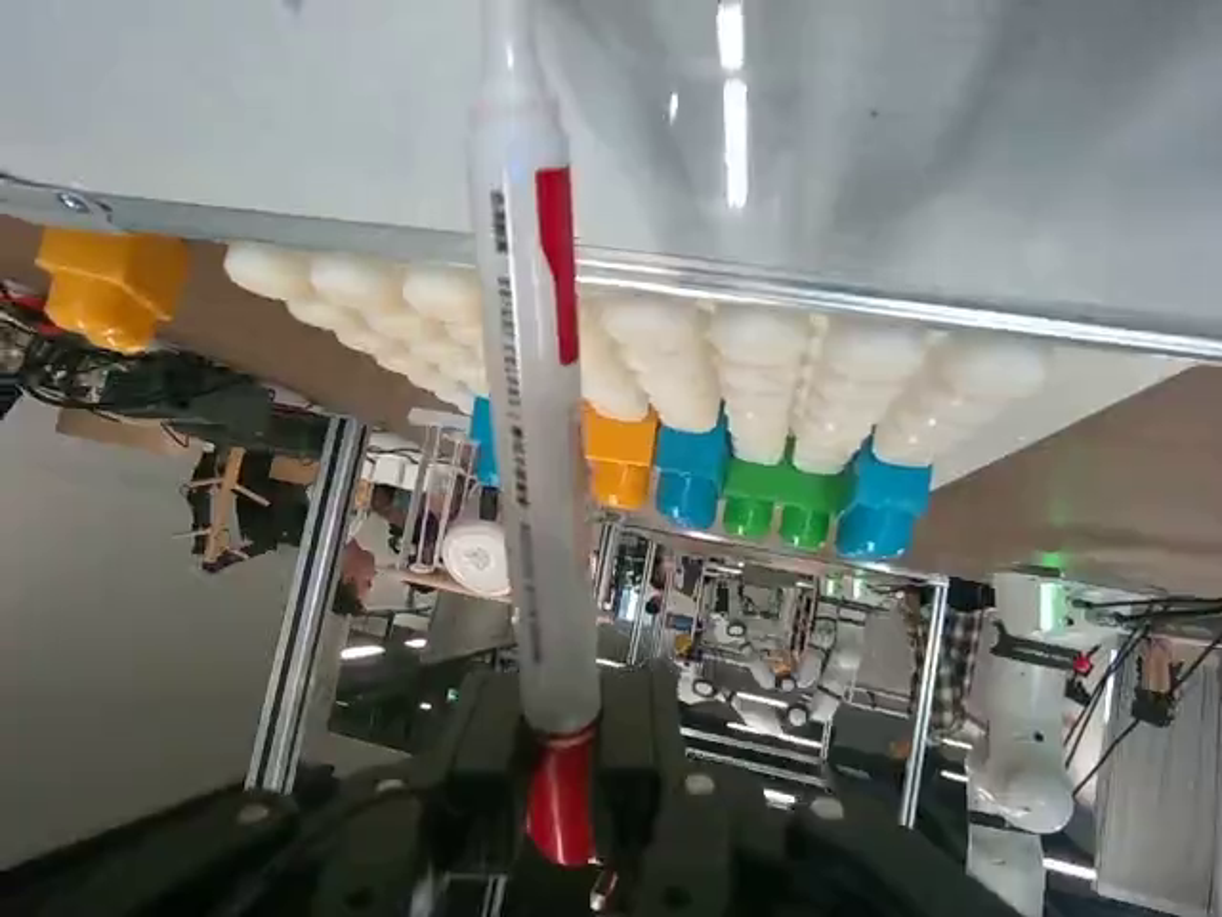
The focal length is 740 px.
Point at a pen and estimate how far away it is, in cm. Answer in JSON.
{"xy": [529, 461], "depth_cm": 10.4}
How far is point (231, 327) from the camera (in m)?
0.526
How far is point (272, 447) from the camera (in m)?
1.030
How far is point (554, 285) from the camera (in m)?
0.095
